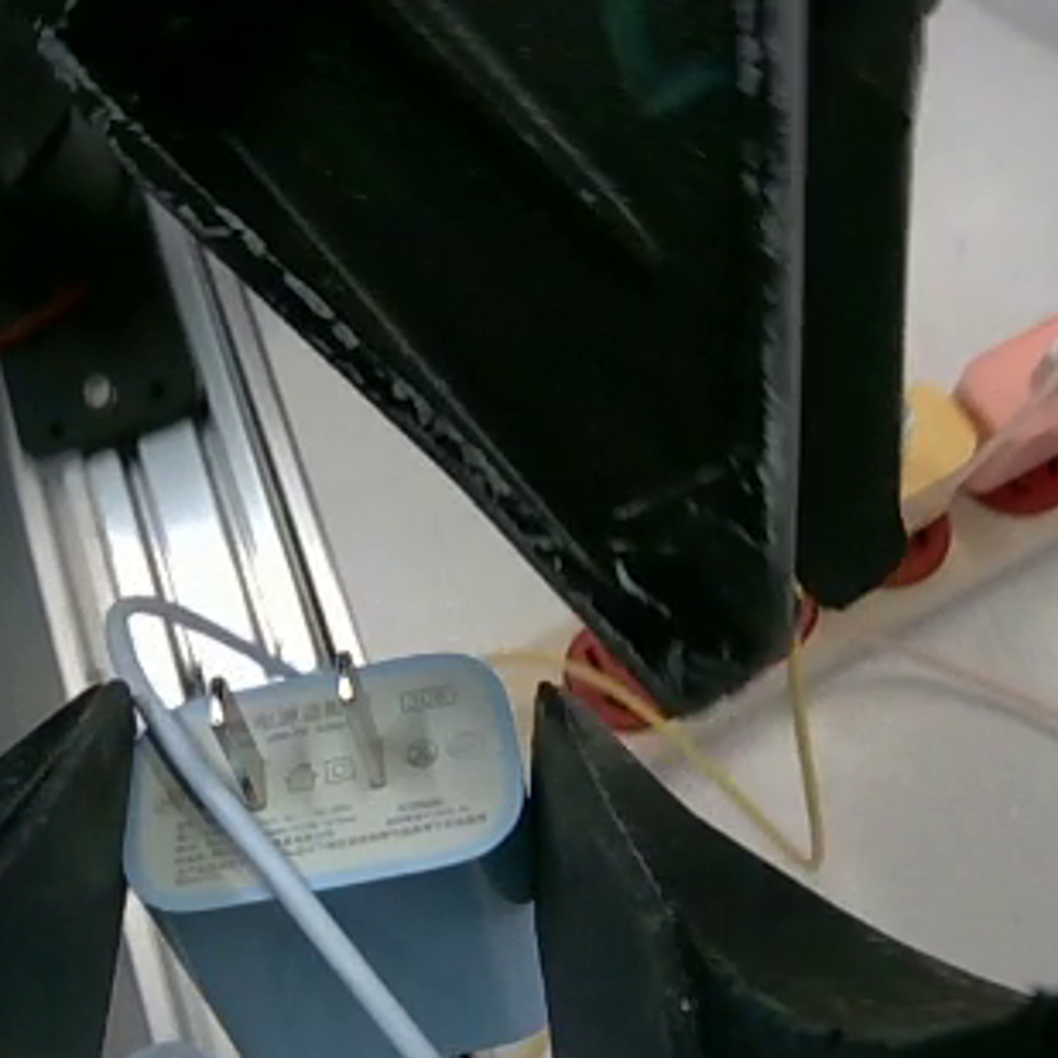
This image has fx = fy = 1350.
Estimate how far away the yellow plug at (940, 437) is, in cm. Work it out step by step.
Real size ≈ 3.6 cm
Opposite edges: (937, 516), (942, 393)
Size in pixels = √((942 − 937)² + (516 − 393)²) = 123 px
Depth = focal length × real size / size in pixels = 1350 × 3.6 / 123 = 39.5 cm
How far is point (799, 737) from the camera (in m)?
0.42
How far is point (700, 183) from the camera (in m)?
0.11
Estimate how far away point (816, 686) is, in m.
0.42
